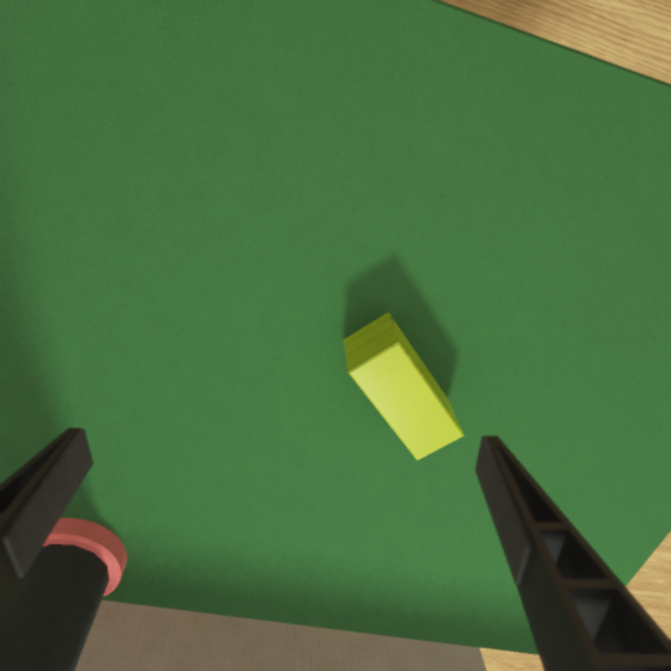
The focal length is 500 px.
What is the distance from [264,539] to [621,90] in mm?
446

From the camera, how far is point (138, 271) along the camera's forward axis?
340 millimetres

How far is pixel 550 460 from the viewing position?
43.8 cm

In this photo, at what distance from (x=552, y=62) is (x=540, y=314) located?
166 millimetres

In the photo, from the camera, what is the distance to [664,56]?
1.139 meters

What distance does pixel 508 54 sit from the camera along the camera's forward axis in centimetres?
29.1

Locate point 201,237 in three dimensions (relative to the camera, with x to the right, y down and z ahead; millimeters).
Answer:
(-89, -65, 331)

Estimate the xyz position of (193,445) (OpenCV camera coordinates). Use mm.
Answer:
(-117, 90, 409)

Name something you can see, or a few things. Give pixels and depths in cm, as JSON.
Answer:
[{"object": "block", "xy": [400, 387], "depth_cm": 33.6}]

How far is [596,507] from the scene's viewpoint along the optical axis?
46.7 cm

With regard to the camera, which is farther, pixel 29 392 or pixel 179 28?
pixel 29 392

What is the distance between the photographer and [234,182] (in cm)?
31.6

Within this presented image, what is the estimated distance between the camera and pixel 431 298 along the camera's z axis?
0.360 meters

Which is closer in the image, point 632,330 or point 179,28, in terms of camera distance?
point 179,28

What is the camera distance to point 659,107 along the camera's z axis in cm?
30.9

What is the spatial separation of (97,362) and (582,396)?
38.2 centimetres

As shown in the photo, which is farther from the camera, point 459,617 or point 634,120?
point 459,617

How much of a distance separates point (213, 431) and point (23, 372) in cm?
14.7
